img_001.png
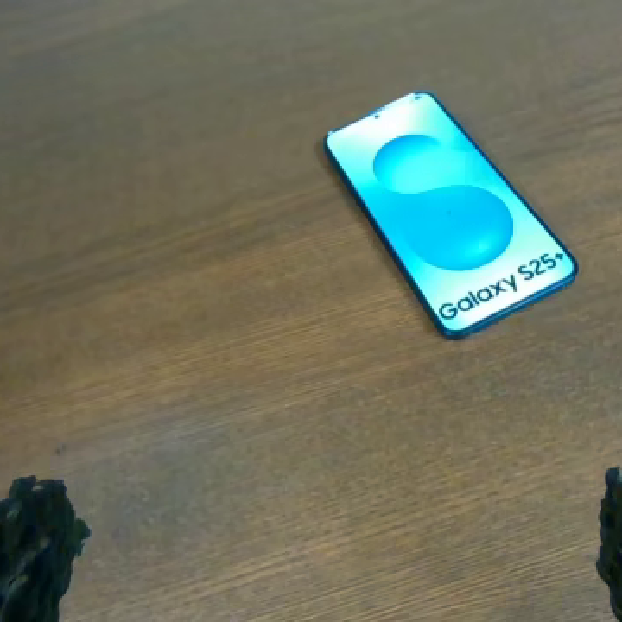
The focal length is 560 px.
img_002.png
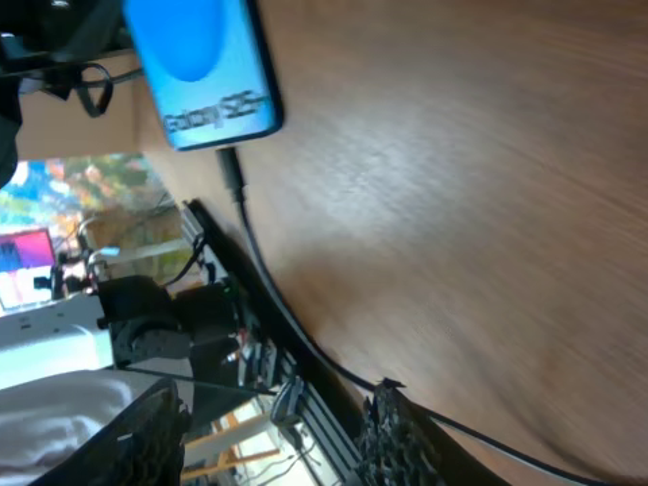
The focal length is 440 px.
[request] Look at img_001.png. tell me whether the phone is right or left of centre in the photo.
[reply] right
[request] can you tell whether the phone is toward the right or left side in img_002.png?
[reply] left
